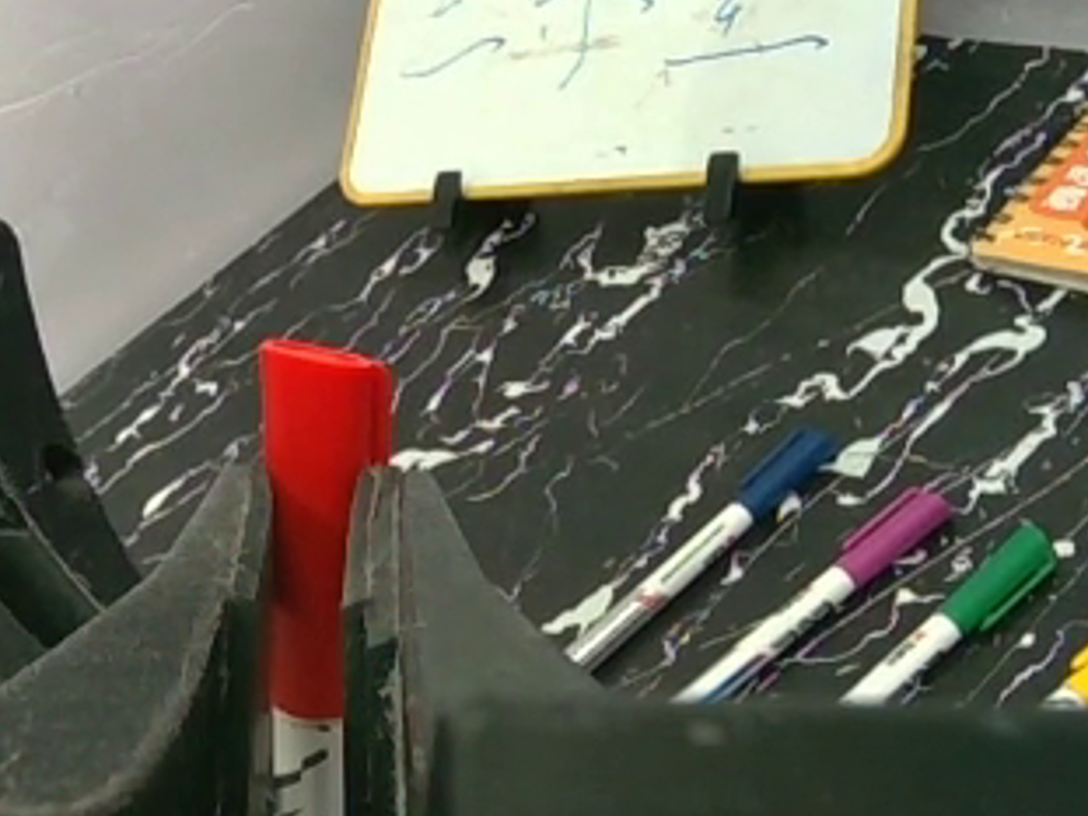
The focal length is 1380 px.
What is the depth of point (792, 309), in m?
0.56
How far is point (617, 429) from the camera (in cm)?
54.5
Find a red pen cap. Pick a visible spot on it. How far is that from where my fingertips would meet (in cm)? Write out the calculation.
Where the fingertips would meet: pixel (326, 494), depth ≈ 14.9 cm
Red pen cap: pixel (323, 397), depth ≈ 14.3 cm
Forward = object depth − fingertip depth = 14.3 − 14.9 = -0.6 cm
Right of the fingertips ≈ 0.0 cm
Down from the fingertips ≈ -1.1 cm
Distance = √(forward² + right² + down²) = √((-0.6)² + 0.0² + (-1.1)²) = 1.3 cm
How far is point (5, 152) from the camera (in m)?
0.74
